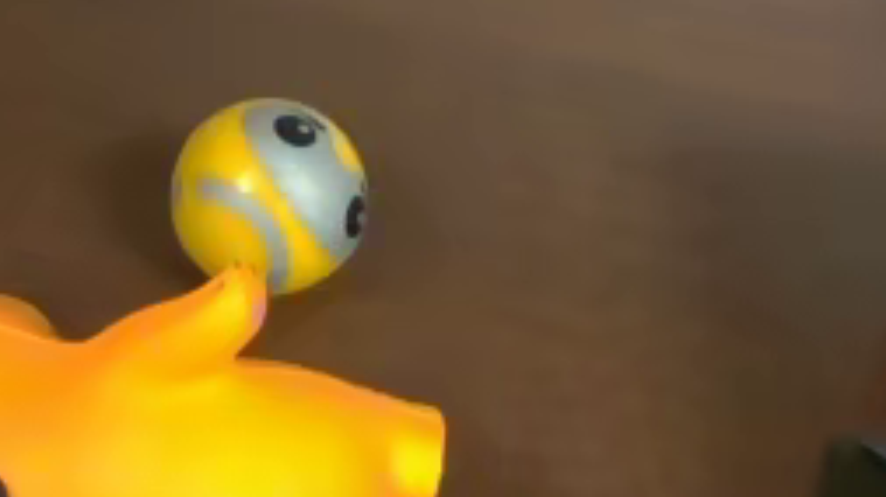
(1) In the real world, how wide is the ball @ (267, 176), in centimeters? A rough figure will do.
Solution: 5 cm.
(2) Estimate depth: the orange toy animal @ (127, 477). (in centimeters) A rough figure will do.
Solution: 21 cm.
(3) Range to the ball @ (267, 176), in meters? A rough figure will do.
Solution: 0.31 m.
